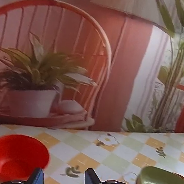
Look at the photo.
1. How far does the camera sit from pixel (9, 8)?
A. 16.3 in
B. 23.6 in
A
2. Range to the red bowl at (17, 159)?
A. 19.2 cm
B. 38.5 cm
B
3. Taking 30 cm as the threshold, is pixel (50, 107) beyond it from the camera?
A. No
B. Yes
B
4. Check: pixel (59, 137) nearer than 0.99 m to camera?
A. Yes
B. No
A
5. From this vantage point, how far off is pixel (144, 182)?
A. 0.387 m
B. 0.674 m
A
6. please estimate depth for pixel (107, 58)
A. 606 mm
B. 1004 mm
A
